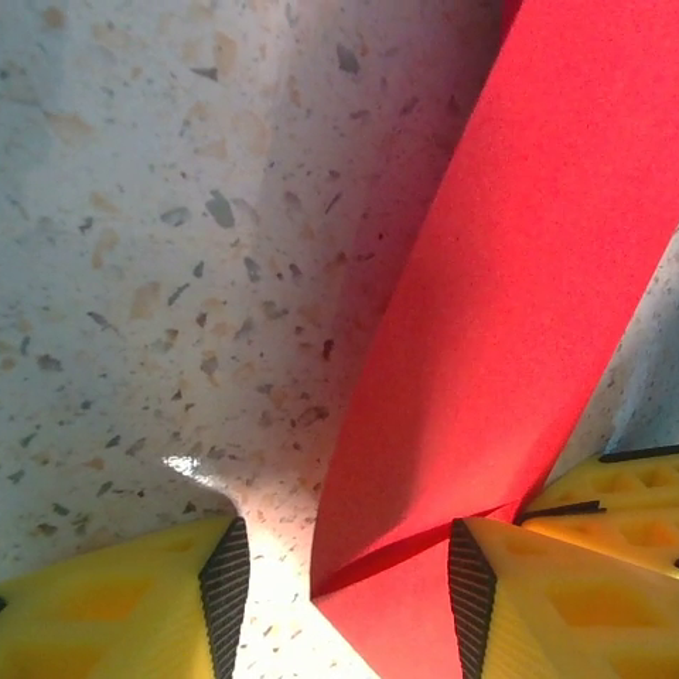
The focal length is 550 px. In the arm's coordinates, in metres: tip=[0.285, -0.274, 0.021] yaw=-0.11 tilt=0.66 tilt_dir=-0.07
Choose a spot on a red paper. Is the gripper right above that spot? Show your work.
Red paper: pixel (610, 99)
Spot straight below the gripper: (325, 518)
Error right in the image ≈ 0.063 m
Error up in the image ≈ 0.066 m
Image right, in the arm's axes = (cos(yaw), sin(yaw)) = (cos(-0.11), sin(-0.11)) = (0.994, -0.110)
Image up, in the arm's axes = (-sin(yaw), cos(yaw)) = (0.110, 0.994)
Move = error right × image right + error up × image up = 0.063 × (0.994, -0.110) + 0.066 × (0.110, 0.994) = (0.070, 0.059) m
New position = tip + move = (0.285, -0.274) + (0.070, 0.059) = (0.355, -0.215) m
Distance to move = √(0.070² + 0.059²) = 0.092 m
Lined up (within 0.02 m)? 0.092 ≥ 0.02, so no
